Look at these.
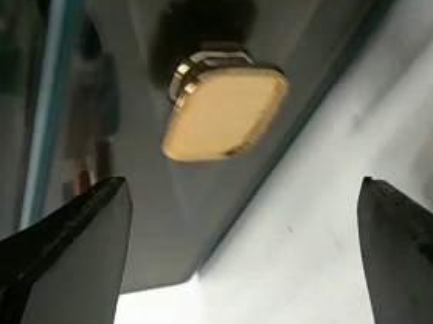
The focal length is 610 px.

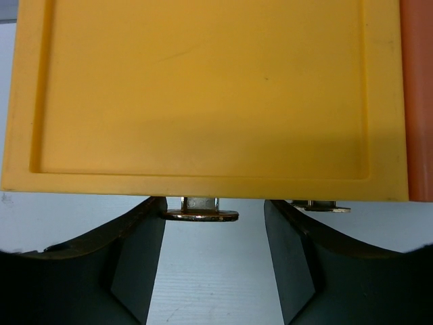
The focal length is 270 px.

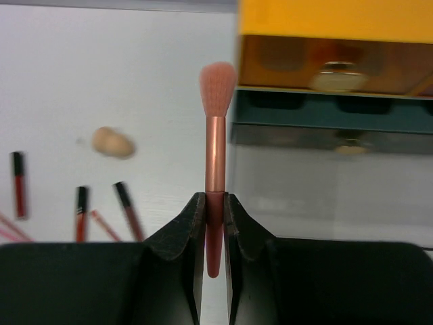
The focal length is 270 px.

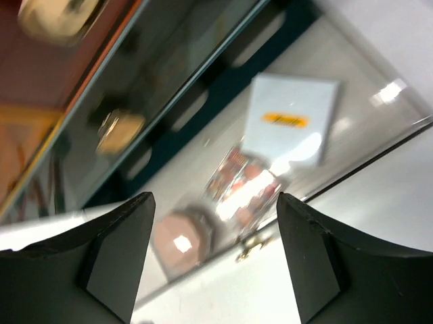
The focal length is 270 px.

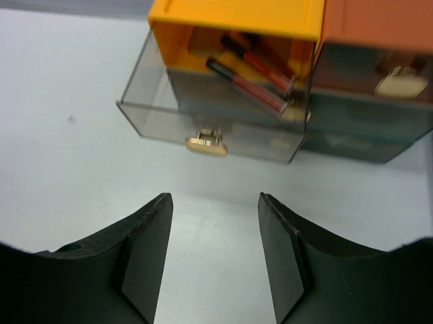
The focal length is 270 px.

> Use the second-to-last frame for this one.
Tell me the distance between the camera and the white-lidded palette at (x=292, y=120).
about 255 millimetres
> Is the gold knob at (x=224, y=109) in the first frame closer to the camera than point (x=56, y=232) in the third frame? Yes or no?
yes
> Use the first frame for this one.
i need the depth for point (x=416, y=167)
about 153 millimetres
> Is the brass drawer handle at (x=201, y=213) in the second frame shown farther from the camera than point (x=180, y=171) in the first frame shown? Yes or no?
no
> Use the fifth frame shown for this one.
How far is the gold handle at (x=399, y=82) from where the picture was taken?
about 255 millimetres
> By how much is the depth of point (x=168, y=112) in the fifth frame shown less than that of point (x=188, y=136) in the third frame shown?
187 millimetres
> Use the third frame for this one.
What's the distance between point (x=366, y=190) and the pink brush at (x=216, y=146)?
about 324 millimetres
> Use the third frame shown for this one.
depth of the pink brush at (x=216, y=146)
about 148 millimetres
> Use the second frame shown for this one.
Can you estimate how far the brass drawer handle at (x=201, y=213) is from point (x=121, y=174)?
about 43 millimetres
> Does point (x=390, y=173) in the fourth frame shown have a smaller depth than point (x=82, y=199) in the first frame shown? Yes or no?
no
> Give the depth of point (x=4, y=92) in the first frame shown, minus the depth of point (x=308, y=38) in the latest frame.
-92 millimetres
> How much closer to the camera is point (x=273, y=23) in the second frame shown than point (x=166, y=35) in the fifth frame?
171 millimetres
